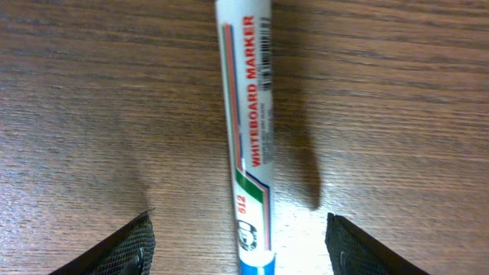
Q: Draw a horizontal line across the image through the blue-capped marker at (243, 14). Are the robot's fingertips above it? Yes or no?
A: no
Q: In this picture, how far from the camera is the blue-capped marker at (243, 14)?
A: 6.8 cm
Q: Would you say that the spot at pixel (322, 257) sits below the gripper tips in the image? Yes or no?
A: yes
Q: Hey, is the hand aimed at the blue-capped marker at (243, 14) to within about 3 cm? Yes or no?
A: no
